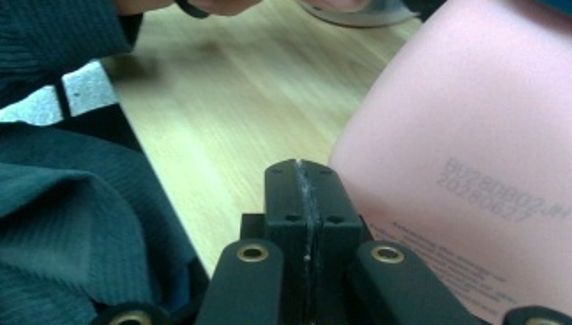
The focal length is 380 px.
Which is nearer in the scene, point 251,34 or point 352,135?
point 352,135

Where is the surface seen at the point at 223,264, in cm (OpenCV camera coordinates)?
(-1.2, 1.9, 6.9)

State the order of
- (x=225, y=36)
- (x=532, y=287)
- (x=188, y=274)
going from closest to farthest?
(x=532, y=287) < (x=188, y=274) < (x=225, y=36)

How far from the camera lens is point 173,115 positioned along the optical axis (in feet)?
0.656

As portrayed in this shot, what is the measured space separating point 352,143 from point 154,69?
0.161 metres

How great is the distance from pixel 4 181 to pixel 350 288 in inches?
5.83

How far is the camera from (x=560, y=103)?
87 millimetres

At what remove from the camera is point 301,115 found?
0.662ft

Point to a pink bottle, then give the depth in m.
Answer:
[502,168], 0.096 m

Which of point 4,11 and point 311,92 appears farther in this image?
point 311,92

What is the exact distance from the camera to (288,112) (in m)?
0.203

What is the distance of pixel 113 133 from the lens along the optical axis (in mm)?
250

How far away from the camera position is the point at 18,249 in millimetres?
151

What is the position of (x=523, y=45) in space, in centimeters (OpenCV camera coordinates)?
(5.2, -2.6, 9.0)

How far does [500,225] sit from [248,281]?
56mm

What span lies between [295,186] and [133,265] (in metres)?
0.098

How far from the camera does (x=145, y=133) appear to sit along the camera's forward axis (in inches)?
7.56

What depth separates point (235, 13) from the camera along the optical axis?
0.631ft
